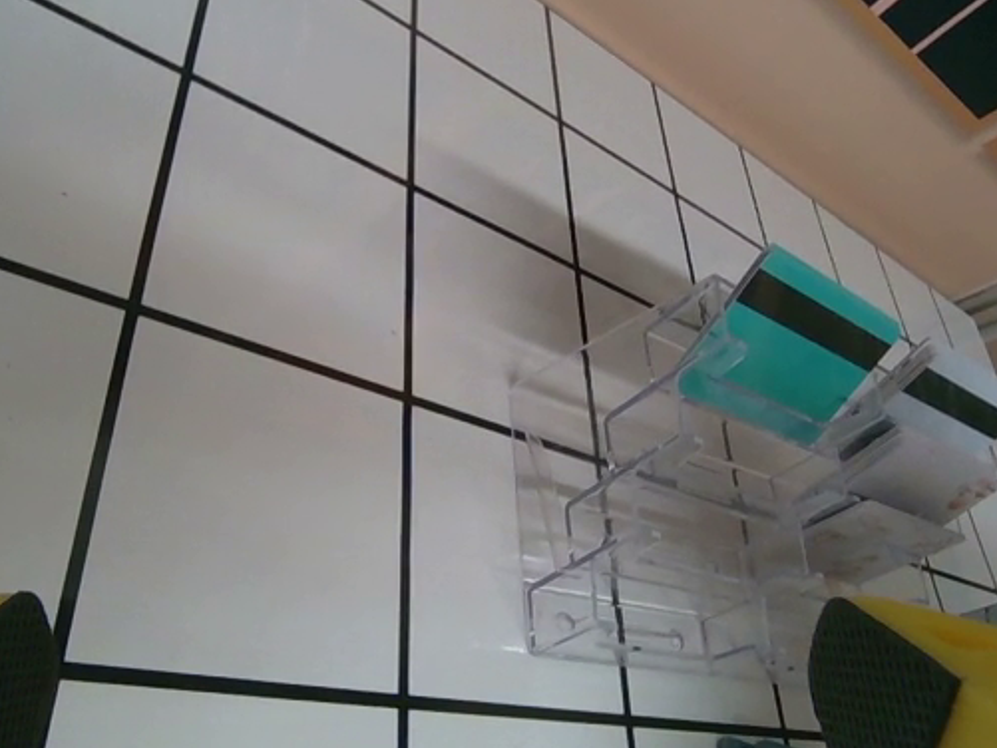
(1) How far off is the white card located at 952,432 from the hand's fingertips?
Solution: 12.4 in
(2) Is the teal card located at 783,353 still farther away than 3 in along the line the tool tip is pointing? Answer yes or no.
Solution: yes
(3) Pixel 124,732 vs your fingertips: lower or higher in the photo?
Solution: lower
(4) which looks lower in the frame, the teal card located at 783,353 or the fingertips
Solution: the fingertips
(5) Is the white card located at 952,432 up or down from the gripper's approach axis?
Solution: down
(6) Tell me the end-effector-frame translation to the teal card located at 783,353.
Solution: 4.8 in right; 1.9 in down; 6.7 in forward
